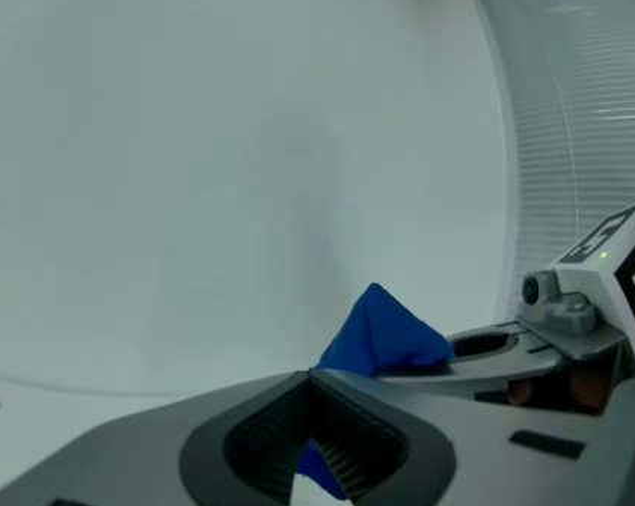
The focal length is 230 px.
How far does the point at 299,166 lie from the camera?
0.475m

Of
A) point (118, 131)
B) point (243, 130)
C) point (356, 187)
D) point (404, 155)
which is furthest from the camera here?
point (404, 155)

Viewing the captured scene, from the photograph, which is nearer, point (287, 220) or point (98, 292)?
point (98, 292)

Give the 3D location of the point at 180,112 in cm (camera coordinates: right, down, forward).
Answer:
(-24.4, -25.6, 33.3)

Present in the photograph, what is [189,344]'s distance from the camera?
366 millimetres

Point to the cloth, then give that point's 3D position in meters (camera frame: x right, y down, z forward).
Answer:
(380, 336), at (0.034, 0.045, 0.115)

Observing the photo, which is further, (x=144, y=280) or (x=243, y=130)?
(x=243, y=130)

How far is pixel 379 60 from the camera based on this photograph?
1.976 ft

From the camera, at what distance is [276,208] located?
0.452m

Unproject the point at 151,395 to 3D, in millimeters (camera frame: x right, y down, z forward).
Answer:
(-305, 264, 319)

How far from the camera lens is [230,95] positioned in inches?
14.92

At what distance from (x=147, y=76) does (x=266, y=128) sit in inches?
9.94

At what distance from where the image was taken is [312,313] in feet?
1.674

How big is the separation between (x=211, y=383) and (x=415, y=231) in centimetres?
70.5

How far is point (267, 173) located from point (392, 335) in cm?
40.6

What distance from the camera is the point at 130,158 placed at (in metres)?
0.297

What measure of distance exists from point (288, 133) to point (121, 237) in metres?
0.381

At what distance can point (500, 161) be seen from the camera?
0.544 m
